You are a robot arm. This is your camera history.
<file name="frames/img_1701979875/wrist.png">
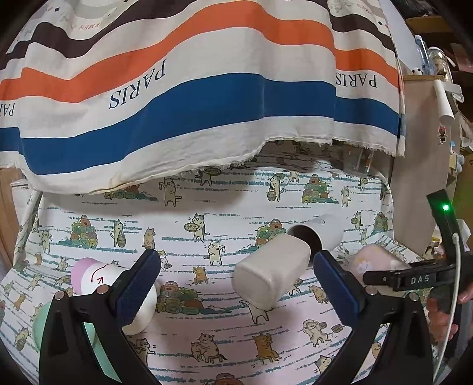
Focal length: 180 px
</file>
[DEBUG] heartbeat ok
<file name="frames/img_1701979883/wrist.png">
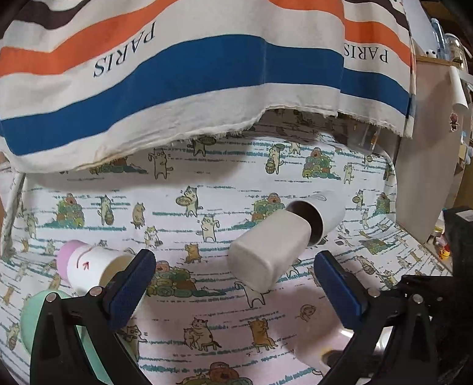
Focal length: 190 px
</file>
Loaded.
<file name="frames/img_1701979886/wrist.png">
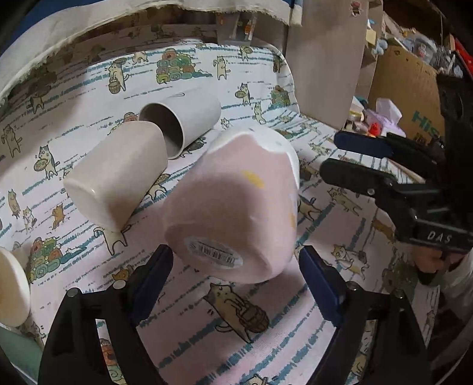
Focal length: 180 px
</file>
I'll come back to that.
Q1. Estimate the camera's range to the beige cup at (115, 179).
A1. approx. 12.5 cm

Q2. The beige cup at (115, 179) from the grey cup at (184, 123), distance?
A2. approx. 10.7 cm

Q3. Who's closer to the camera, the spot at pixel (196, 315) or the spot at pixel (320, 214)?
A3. the spot at pixel (196, 315)

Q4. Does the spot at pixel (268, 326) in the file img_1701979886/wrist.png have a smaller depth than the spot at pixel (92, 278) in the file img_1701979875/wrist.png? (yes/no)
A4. yes

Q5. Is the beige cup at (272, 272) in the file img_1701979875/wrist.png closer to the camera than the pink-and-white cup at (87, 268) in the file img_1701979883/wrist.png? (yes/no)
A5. no

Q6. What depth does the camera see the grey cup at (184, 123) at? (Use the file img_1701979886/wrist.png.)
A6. approx. 19.7 cm

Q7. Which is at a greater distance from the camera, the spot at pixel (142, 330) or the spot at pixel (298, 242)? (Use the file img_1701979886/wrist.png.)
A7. the spot at pixel (298, 242)

